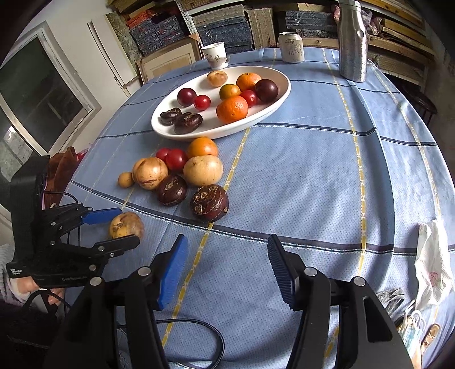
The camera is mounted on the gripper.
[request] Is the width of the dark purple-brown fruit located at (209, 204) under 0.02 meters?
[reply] no
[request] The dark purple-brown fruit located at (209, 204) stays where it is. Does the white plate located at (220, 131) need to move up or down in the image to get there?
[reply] down
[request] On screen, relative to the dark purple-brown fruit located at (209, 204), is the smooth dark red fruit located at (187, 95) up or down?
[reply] up
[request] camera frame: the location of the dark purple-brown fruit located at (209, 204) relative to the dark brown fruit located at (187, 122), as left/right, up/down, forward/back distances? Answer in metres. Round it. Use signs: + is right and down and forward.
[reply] (+0.04, +0.12, -0.08)
